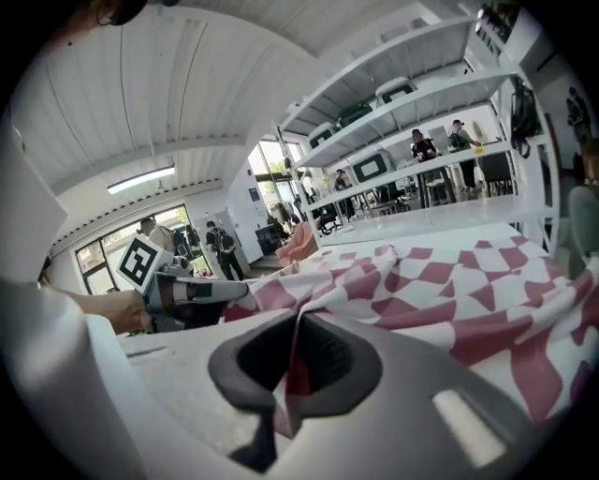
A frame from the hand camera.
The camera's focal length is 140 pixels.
[request] How far is the spot at <381, 191> from the spot at <215, 146> (metres)? Leave out the unit.
[reply] 3.61
[request] i need the depth for the spot at <399, 173>
Give it in metres. Leave out the unit.
[reply] 0.74
[request] If I'm looking through this camera, how far away is the spot at <254, 114> (metres)? Leave out the unit.
[reply] 1.94
[request] If you measured from the camera, would the spot at <215, 146> or the spot at <286, 127> be closer?
[reply] spot at <286, 127>
